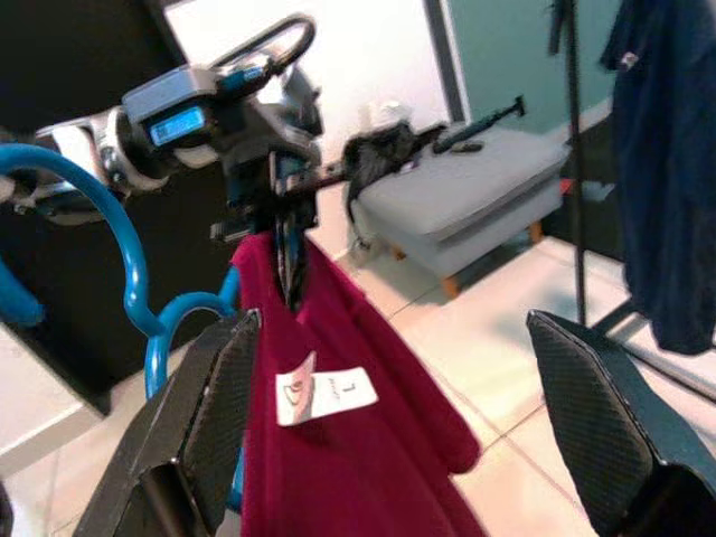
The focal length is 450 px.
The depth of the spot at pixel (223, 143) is 29 cm.
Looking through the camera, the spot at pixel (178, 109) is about 27 cm away.
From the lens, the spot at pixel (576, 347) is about 9 cm away.
